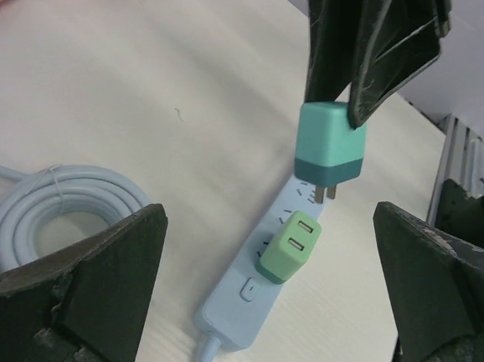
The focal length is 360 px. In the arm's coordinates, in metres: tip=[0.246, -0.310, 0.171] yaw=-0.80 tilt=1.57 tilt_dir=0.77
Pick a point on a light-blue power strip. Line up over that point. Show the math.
Light-blue power strip: pixel (230, 316)
Going straight down, the gripper lands at: (175, 318)
Gap right in the picture ≈ 0.033 m
Gap up in the picture ≈ -0.002 m
Picture right, in the arm's axes = (cos(yaw), sin(yaw)) = (cos(-0.80), sin(-0.80)) = (0.697, -0.717)
Picture up, in the arm's axes = (-sin(yaw), cos(yaw)) = (0.717, 0.697)
Move = gap right × picture right + gap up × picture up = 0.033 × (0.697, -0.717) + (-0.002) × (0.717, 0.697) = (0.022, -0.025) m
Target = tip + move = (0.246, -0.310) + (0.022, -0.025) = (0.268, -0.335) m
Length of the move = √(0.022² + (-0.025)²) = 0.033 m
Already lined up (within 0.02 m)? 0.033 ≥ 0.02, so no
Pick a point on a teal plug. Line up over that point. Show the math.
Teal plug: pixel (329, 142)
Going straight down, the gripper lands at: (175, 318)
Gap right in the picture ≈ 0.037 m
Gap up in the picture ≈ 0.054 m
Picture right, in the arm's axes = (cos(yaw), sin(yaw)) = (cos(-0.80), sin(-0.80)) = (0.697, -0.717)
Picture up, in the arm's axes = (-sin(yaw), cos(yaw)) = (0.717, 0.697)
Move = gap right × picture right + gap up × picture up = 0.037 × (0.697, -0.717) + 0.054 × (0.717, 0.697) = (0.065, 0.011) m
Target = tip + move = (0.246, -0.310) + (0.065, 0.011) = (0.311, -0.299) m
Length of the move = √(0.065² + 0.011²) = 0.066 m
Already lined up (within 0.02 m)? 0.066 ≥ 0.02, so no
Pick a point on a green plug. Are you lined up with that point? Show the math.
Green plug: pixel (285, 257)
Going straight down, the gripper lands at: (175, 318)
Gap right in the picture ≈ 0.057 m
Gap up in the picture ≈ 0.030 m
Picture right, in the arm's axes = (cos(yaw), sin(yaw)) = (cos(-0.80), sin(-0.80)) = (0.697, -0.717)
Picture up, in the arm's axes = (-sin(yaw), cos(yaw)) = (0.717, 0.697)
Move = gap right × picture right + gap up × picture up = 0.057 × (0.697, -0.717) + 0.030 × (0.717, 0.697) = (0.061, -0.020) m
Target = tip + move = (0.246, -0.310) + (0.061, -0.020) = (0.307, -0.330) m
Length of the move = √(0.061² + (-0.020)²) = 0.064 m
Lined up (within 0.02 m)? 0.064 ≥ 0.02, so no
